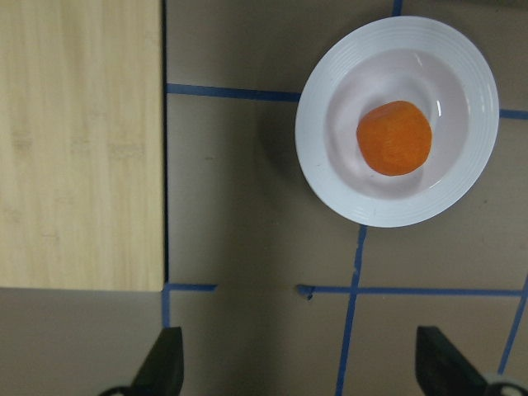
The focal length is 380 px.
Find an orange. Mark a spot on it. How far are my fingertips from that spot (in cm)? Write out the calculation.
Where the fingertips would meet: at (295, 336), depth ≈ 16.0 cm
Orange: at (394, 135), depth ≈ 40.6 cm
Ahead = object depth - fingertip depth = 40.6 - 16.0 = 24.6 cm
Right of the fingertips ≈ 12.3 cm
Down from the fingertips ≈ -12.4 cm
Straight-line distance = √(ahead² + right² + down²) = √(24.6² + 12.3² + (-12.4)²) = 30.2 cm
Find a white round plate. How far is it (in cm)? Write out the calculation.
Location: (413, 59)
Edge pixels: (320, 198), (473, 45)
Size in the image = √((473 - 320)² + (198 - 45)²) = 216 px
Physical size ≈ 23.5 cm
Distance = focal length × physical size / size in the image = 380 × 23.5 / 216 = 41.3 cm
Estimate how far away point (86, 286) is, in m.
0.470
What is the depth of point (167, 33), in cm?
40.9
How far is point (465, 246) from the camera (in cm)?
51.3
